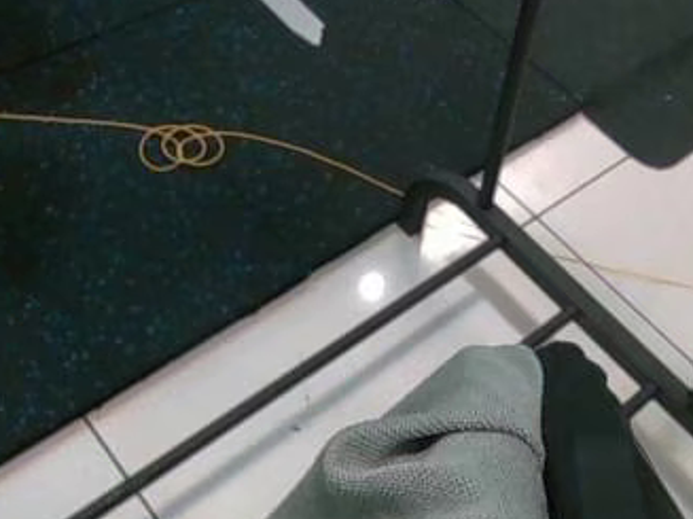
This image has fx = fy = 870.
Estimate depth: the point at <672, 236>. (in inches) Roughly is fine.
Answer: 40 inches.
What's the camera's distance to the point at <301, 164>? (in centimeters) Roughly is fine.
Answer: 102 centimeters.
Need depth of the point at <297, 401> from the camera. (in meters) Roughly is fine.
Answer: 0.86 meters.
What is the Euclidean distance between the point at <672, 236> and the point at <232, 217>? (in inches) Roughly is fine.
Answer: 21 inches.
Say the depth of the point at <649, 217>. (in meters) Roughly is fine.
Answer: 1.03 meters.
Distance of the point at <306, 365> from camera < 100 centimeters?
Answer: Yes.
